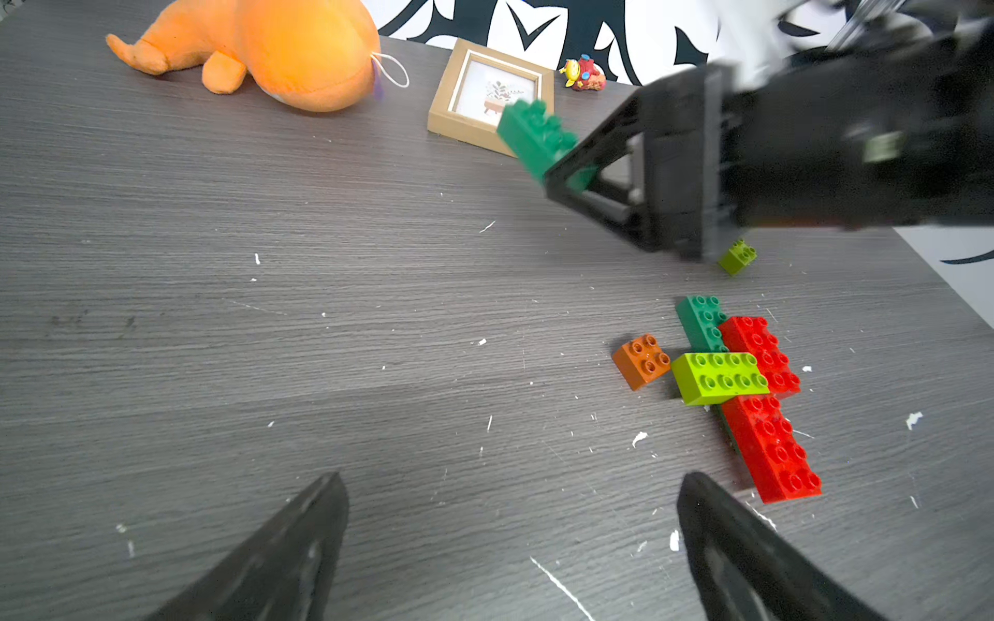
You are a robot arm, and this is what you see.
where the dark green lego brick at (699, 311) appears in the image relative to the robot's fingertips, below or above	above
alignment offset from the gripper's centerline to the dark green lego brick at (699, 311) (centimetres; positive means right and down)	(17.8, 6.7)
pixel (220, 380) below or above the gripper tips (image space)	above
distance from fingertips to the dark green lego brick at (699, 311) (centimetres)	28.9
